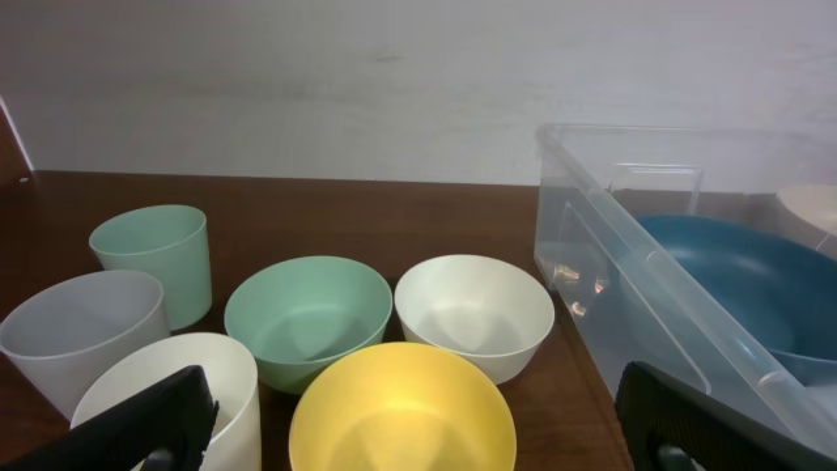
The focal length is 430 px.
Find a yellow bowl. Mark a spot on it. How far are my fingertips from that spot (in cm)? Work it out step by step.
Where the fingertips would meet: at (415, 387), depth: about 9.5 cm
Yellow bowl: at (402, 411), depth: about 28.3 cm
Forward = object depth - fingertip depth = 28.3 - 9.5 = 18.8 cm
Right of the fingertips: about -1.1 cm
Down from the fingertips: about 8.3 cm
Total distance = sqrt(forward^2 + right^2 + down^2) = sqrt(18.8^2 + (-1.1)^2 + 8.3^2) = 20.6 cm
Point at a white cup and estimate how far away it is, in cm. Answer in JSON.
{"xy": [92, 319], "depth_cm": 27.5}
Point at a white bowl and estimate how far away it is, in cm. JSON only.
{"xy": [475, 308], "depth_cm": 37.9}
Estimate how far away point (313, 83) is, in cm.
55.7
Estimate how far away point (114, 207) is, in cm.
52.5
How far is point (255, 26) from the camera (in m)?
0.522
